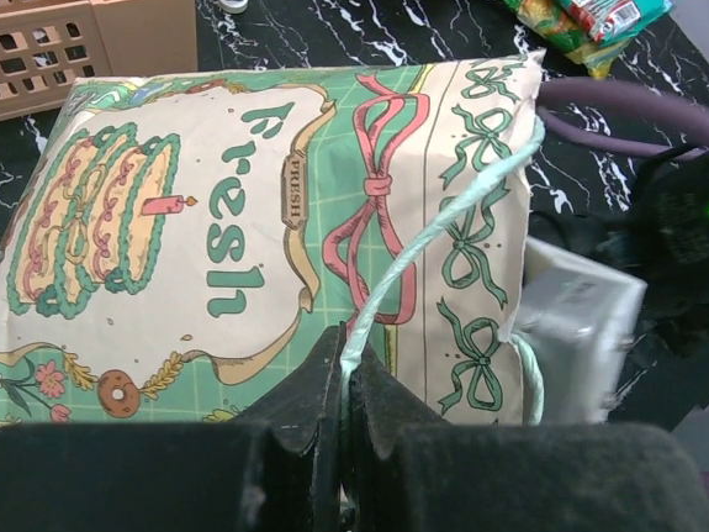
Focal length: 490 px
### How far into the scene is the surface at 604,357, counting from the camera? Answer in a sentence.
Along the camera's viewing axis, the surface at 604,357 is 12.4 cm out.

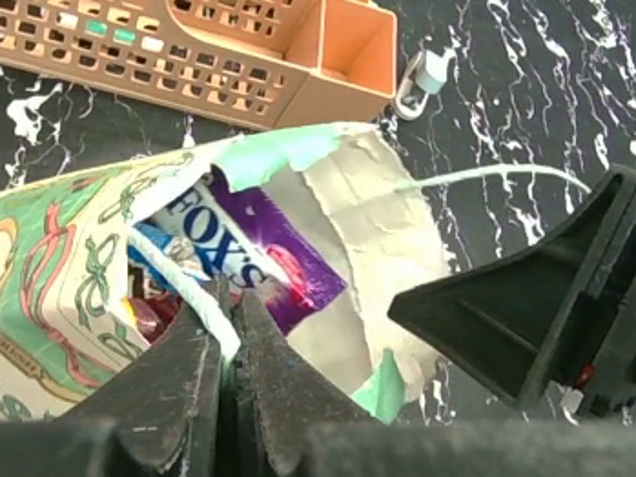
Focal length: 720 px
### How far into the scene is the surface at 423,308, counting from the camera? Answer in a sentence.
Along the camera's viewing axis, the surface at 423,308 is 32.1 cm out.

